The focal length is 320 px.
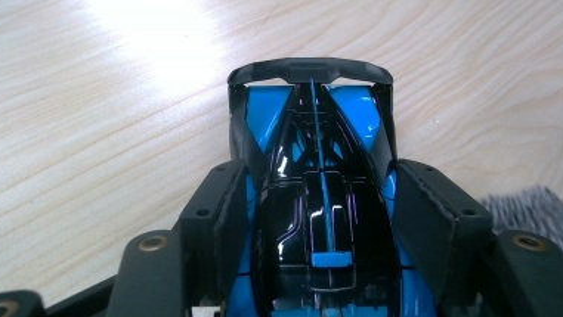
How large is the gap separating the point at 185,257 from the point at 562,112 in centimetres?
20.9

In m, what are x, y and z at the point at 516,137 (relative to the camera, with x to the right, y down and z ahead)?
(0.121, -0.011, 0.160)

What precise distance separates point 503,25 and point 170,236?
25.5cm

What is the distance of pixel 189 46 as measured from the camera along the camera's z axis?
19.7 centimetres

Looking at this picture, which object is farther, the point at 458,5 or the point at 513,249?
the point at 458,5

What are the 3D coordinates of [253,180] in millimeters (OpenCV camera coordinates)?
(-8, 7, 96)

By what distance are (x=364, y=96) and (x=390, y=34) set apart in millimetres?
114

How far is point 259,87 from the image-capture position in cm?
11.9

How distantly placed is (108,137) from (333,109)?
11.1 cm

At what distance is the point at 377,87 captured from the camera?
12.3 centimetres

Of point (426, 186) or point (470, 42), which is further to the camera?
point (470, 42)

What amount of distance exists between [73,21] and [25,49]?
0.03 metres

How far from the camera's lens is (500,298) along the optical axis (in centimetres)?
5.8

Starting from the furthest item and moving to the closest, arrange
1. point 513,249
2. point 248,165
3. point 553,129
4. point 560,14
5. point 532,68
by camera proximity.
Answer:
point 560,14 > point 532,68 > point 553,129 > point 248,165 > point 513,249

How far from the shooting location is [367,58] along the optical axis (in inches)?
7.61

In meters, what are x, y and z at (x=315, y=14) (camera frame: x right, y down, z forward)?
(0.023, -0.099, 0.220)

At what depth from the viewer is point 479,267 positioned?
0.215 ft

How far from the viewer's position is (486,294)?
0.06 metres

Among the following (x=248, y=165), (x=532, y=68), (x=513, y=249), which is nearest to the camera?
(x=513, y=249)

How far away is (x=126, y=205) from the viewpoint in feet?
0.45

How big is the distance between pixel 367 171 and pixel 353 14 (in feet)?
0.55

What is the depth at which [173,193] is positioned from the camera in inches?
5.47
